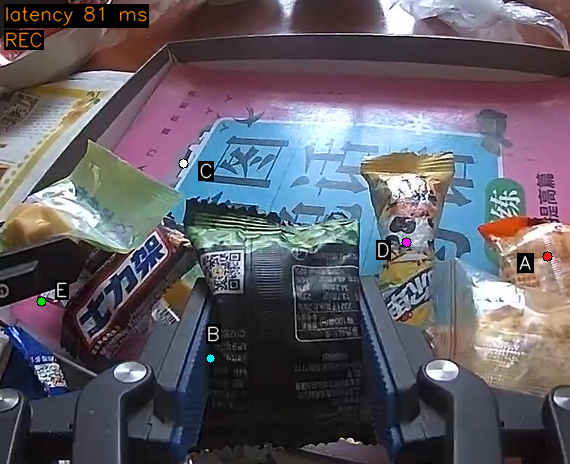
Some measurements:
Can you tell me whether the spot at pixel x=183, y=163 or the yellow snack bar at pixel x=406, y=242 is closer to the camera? The yellow snack bar at pixel x=406, y=242.
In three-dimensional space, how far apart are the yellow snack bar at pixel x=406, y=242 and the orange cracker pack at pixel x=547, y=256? 2.1 inches.
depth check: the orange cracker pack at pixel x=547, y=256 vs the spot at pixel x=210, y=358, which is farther The orange cracker pack at pixel x=547, y=256.
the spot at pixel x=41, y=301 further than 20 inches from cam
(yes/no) No.
